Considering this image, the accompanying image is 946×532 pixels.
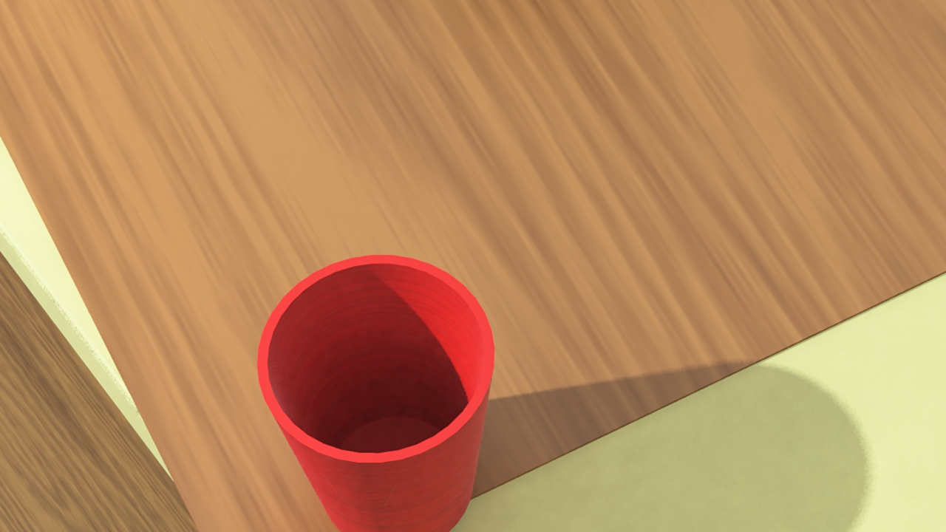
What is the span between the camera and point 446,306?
31.31 inches

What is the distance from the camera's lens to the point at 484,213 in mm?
895

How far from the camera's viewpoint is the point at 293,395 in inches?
31.63

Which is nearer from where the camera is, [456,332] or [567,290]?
[456,332]

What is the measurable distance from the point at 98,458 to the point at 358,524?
1.01 metres

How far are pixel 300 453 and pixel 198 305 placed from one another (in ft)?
0.39

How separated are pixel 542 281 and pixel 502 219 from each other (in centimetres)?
2.7

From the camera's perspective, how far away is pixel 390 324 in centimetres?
81.5

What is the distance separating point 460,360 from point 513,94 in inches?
5.57

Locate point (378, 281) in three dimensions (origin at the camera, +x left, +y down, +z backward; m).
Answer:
(0.028, 0.004, -0.798)

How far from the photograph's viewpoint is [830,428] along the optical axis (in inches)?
33.39

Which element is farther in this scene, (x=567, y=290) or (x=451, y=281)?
(x=567, y=290)

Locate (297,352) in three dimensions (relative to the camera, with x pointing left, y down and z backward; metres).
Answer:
(0.052, 0.026, -0.801)

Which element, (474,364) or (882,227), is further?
(882,227)

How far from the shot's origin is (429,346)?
32.19 inches

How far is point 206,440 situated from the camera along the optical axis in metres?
0.86

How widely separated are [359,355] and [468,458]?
5.3 centimetres

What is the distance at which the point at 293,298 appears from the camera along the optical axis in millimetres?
787

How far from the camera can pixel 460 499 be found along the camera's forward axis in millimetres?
820

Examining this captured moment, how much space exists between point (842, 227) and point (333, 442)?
183 millimetres

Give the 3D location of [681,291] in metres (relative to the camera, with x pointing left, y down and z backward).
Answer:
(-0.068, 0.008, -0.875)
